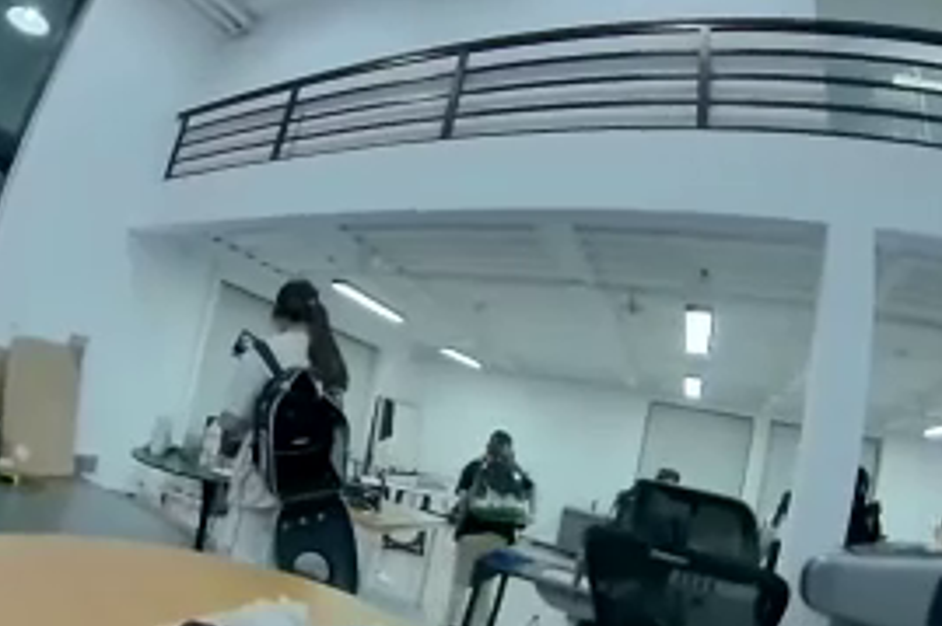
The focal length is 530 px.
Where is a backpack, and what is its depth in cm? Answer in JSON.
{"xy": [295, 421], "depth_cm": 168.9}
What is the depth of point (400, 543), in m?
4.296
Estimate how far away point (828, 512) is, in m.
1.699
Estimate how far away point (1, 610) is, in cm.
53.8
